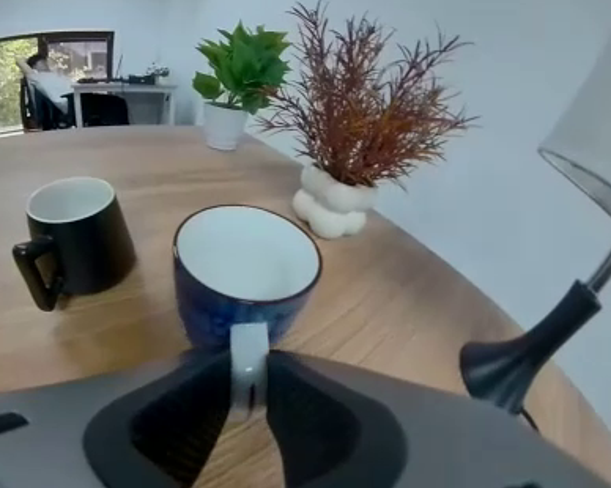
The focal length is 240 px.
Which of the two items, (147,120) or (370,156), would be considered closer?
(370,156)

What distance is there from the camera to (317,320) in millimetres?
216

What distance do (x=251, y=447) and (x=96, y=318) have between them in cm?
14.3

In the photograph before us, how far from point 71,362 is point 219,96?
0.562 metres

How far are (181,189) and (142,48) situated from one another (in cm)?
359.1

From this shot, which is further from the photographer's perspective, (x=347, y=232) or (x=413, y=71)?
(x=347, y=232)

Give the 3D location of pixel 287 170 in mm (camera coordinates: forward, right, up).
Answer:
(512, -36, 162)

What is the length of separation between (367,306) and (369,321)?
0.068ft

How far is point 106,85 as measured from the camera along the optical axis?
1472 millimetres

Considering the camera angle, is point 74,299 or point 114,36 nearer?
point 74,299

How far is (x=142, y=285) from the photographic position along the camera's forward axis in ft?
0.560

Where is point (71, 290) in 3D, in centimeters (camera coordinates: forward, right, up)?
(12.6, -17.7, -4.0)

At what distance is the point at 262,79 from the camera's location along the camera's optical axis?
0.414 metres

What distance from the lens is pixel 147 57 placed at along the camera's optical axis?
2164 millimetres

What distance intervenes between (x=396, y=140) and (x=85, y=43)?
13.169ft

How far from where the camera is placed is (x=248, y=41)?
403 millimetres

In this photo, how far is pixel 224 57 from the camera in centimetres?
37.1

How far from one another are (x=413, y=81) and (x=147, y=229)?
0.328 m

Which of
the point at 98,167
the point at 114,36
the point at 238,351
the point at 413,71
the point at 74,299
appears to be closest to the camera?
the point at 238,351

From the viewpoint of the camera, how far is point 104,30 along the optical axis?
1657 millimetres

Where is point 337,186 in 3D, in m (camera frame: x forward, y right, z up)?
(0.285, 0.040, 0.068)

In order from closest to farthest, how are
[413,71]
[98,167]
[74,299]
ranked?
[74,299], [413,71], [98,167]

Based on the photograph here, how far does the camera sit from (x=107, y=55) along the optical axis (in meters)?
1.898
